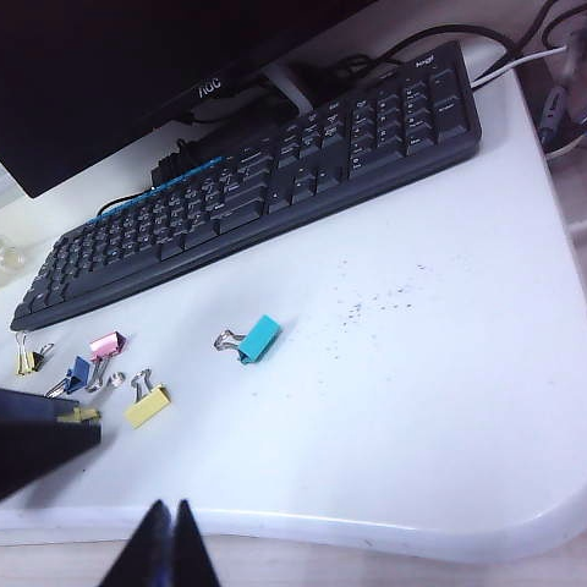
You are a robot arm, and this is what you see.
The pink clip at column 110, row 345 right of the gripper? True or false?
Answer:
false
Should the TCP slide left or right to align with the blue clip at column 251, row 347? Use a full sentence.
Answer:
The blue clip at column 251, row 347 lies to the gripper's right.
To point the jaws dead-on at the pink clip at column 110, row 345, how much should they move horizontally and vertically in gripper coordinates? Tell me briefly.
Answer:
Shift 0.081 meters left and 0.163 meters down.
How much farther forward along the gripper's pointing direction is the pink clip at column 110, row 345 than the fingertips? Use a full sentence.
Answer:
Depth-wise, along the approach, the pink clip at column 110, row 345 lies in front of the fingers by 0.260 meters.
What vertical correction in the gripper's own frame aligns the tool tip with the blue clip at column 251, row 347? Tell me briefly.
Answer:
Move the gripper 0.099 meters down.
